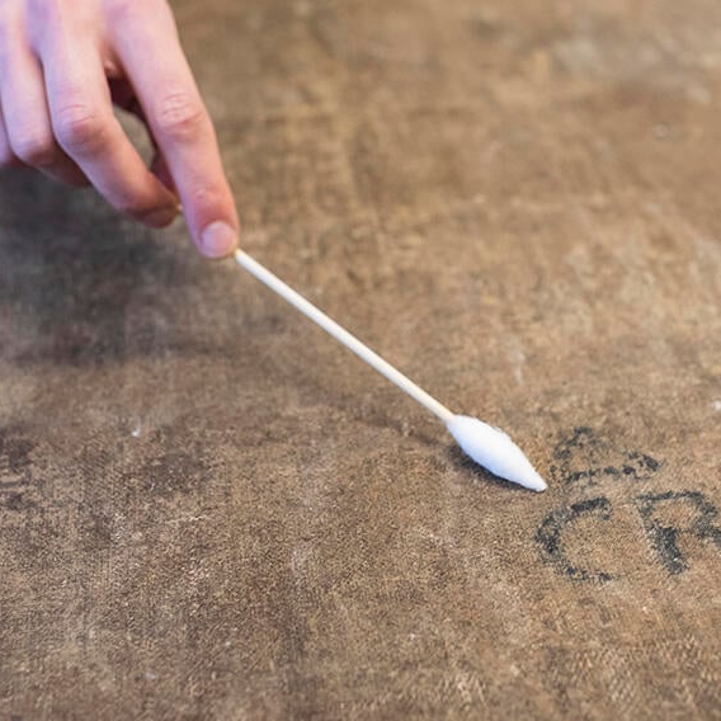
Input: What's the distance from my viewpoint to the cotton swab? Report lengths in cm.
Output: around 33.6cm
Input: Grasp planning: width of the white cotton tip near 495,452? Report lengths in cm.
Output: around 0.9cm
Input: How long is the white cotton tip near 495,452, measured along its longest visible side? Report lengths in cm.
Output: around 2.8cm
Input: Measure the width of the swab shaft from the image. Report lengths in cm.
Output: around 0.3cm
